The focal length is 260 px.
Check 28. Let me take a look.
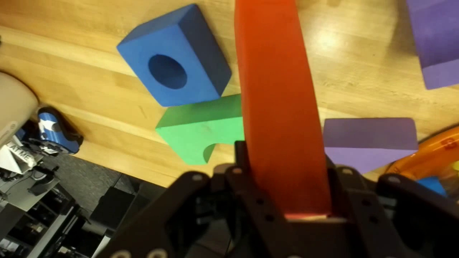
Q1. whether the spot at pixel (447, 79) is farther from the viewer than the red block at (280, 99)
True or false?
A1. True

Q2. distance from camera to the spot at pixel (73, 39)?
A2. 29.6 centimetres

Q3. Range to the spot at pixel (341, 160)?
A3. 25.4 centimetres

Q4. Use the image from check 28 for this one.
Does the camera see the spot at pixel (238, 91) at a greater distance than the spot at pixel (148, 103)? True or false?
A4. False

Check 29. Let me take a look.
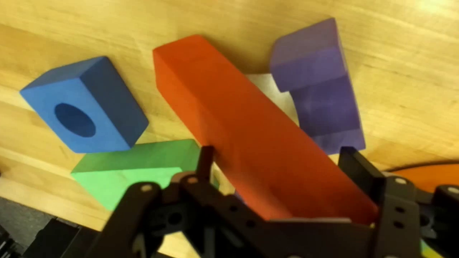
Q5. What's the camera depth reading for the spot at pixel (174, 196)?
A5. 11.3 centimetres

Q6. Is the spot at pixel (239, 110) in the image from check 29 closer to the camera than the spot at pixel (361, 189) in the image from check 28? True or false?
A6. False

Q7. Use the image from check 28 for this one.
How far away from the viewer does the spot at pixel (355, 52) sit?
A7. 21.0 centimetres

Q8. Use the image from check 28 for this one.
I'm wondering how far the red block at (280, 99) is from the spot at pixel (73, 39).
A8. 26.9 centimetres

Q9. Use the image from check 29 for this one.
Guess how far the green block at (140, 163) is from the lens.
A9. 26.3 centimetres

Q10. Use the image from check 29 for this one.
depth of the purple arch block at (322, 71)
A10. 14.0 centimetres

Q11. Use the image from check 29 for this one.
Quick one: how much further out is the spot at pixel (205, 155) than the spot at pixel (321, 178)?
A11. 2.1 centimetres

